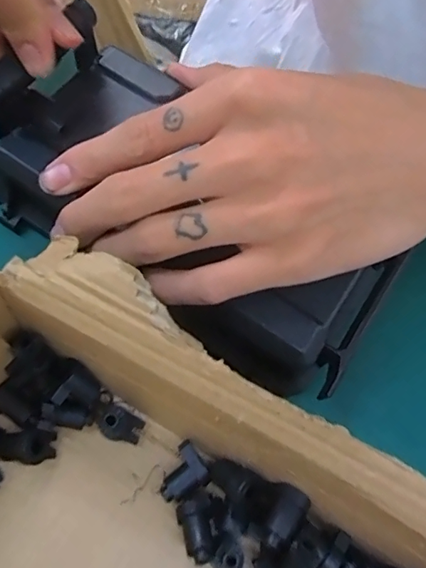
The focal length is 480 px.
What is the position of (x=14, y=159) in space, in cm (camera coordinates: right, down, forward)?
(-8.6, -5.4, 20.2)

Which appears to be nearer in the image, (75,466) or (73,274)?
(73,274)

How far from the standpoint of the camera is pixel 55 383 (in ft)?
0.61

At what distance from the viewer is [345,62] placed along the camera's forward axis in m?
0.29

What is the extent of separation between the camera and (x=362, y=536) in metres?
0.17

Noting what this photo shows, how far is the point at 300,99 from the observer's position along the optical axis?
0.537 feet

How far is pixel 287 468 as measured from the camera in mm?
164

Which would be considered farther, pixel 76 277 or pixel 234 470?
pixel 234 470

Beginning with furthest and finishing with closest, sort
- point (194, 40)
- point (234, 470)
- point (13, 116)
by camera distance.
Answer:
point (194, 40) > point (13, 116) > point (234, 470)

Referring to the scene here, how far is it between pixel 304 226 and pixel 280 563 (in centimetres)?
11.4

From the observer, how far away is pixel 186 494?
18.1 cm

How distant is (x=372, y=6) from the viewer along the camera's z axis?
0.835 ft

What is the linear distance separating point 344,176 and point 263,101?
3.8 cm

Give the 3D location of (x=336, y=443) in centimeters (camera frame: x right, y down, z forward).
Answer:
(3.7, 4.7, 14.5)

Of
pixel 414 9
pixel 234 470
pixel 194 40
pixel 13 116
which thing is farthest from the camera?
pixel 194 40

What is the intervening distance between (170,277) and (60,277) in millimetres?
40

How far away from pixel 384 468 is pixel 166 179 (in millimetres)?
114

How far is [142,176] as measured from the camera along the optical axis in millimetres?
163

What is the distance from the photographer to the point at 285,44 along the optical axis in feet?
1.18

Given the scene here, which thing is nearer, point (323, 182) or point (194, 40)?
point (323, 182)

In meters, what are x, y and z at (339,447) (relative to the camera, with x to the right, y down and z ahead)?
(0.038, 0.048, 0.145)

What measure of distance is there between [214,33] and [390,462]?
14.31 inches
